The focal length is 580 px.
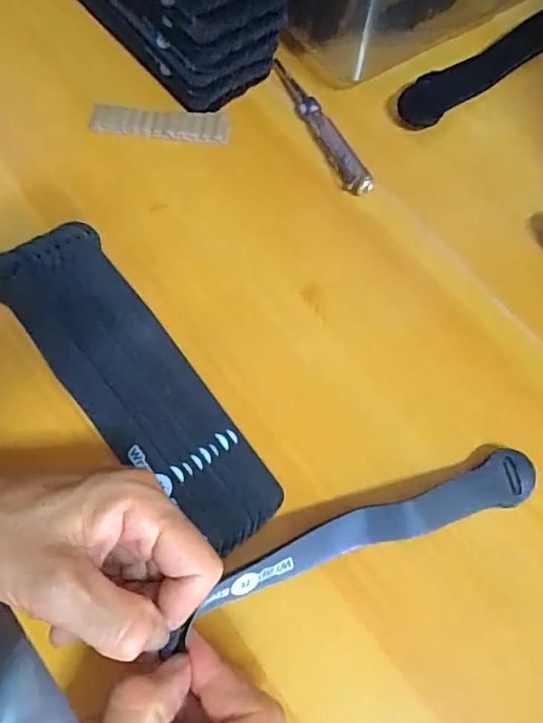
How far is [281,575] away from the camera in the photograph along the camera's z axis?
0.253 m

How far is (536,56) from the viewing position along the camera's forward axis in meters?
0.433

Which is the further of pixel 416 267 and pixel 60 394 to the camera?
pixel 416 267

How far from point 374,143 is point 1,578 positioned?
1.081 ft

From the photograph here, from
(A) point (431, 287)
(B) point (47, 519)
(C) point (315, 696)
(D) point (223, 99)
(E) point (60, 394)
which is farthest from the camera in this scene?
(D) point (223, 99)

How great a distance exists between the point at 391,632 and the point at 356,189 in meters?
0.252

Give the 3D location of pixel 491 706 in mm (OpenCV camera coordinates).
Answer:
(98, 155, 251)

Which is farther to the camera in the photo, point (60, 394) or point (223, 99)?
point (223, 99)

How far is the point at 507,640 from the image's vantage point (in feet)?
0.863

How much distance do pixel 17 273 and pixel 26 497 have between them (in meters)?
0.154

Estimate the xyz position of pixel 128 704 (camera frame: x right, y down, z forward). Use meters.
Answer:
(-0.049, 0.118, 0.189)

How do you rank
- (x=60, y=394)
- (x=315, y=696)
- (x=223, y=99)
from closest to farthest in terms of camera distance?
(x=315, y=696) → (x=60, y=394) → (x=223, y=99)

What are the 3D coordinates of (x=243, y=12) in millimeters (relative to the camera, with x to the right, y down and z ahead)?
(-17, -201, 349)

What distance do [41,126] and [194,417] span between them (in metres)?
0.228

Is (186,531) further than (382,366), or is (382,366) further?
(382,366)

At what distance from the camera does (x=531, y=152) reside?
0.388 m

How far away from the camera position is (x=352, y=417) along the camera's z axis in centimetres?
30.4

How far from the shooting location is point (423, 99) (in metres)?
0.394

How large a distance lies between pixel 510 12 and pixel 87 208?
35.3cm

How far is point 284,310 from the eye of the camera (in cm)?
32.7

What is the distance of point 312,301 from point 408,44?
21.9 cm

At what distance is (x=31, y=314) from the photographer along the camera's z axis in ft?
1.022

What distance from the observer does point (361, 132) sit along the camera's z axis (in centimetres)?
38.8
